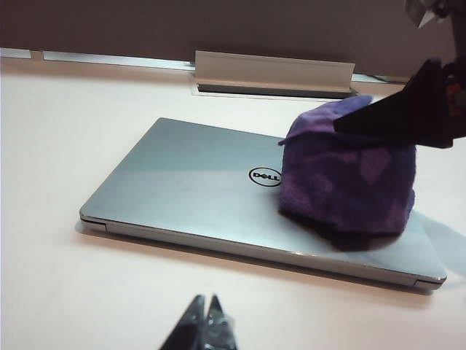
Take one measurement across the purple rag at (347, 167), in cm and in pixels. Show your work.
Real size ≈ 12.7 cm
Edge pixels: (347, 98), (347, 231)
Size in pixels = 231 - 98 = 133 px
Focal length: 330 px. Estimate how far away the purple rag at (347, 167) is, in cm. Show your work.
Distance from the camera = focal length × real size / size in pixels = 330 × 12.7 / 133 = 31.5 cm
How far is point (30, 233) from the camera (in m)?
0.289
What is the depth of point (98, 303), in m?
0.241
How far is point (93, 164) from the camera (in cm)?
38.9
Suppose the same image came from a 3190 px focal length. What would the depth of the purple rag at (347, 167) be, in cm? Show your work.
Distance from the camera = focal length × real size / size in pixels = 3190 × 12.7 / 133 = 304.6 cm
